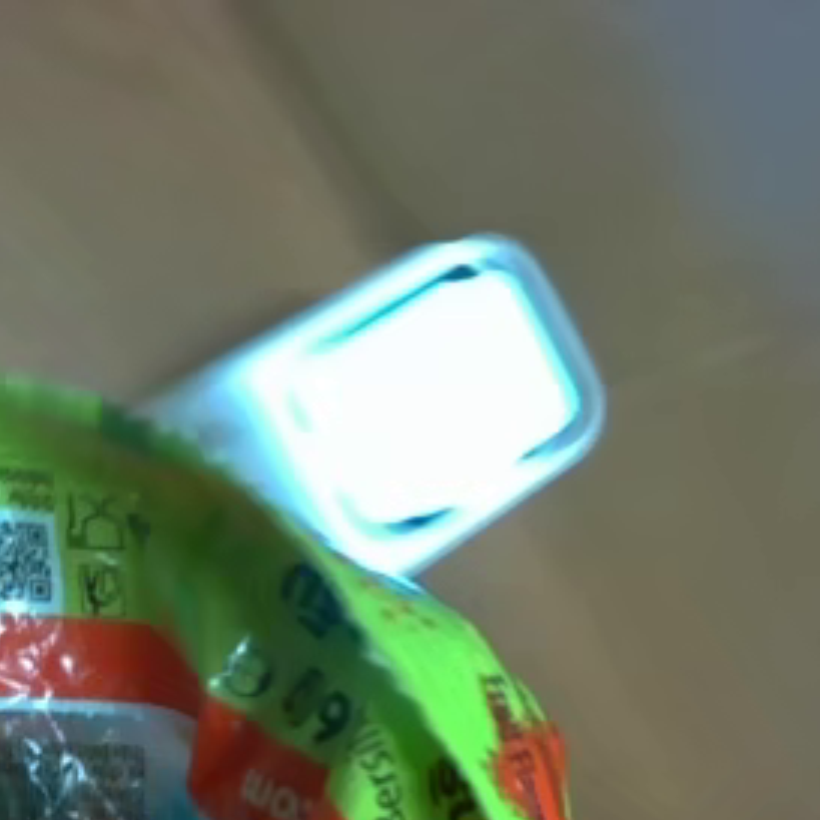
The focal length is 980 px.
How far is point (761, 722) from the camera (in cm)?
47.9
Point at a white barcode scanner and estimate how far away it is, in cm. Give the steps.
Location: (410, 403)
Edge pixels: (321, 304), (465, 540)
Apparent size = √((465 − 321)² + (540 − 304)²) = 276 px
Physical size ≈ 9.3 cm
Distance from the camera = focal length × physical size / apparent size = 980 × 9.3 / 276 = 33.0 cm
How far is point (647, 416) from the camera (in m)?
0.44
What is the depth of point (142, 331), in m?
0.35
